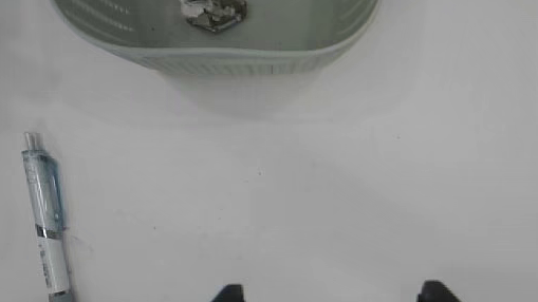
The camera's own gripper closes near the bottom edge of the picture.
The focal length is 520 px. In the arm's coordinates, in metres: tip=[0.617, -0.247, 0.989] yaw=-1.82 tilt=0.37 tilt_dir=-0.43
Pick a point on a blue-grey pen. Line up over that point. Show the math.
Blue-grey pen: pixel (40, 166)
Going straight down, the gripper lands at: (302, 209)
Gap right in the image ≈ -0.151 m
Gap up in the image ≈ 0.029 m
Image right, in the arm's axes = (cos(yaw), sin(yaw)) = (cos(-1.82), sin(-1.82)) = (-0.247, -0.969)
Image up, in the arm's axes = (-sin(yaw), cos(yaw)) = (0.969, -0.247)
Move = gap right × image right + gap up × image up = -0.151 × (-0.247, -0.969) + 0.029 × (0.969, -0.247) = (0.065, 0.139) m
New position = tip + move = (0.617, -0.247) + (0.065, 0.139) = (0.682, -0.108) m
Distance to move = √(0.065² + 0.139²) = 0.153 m
Lined up to begin with (within 0.02 m)? 0.153 ≥ 0.02, so no
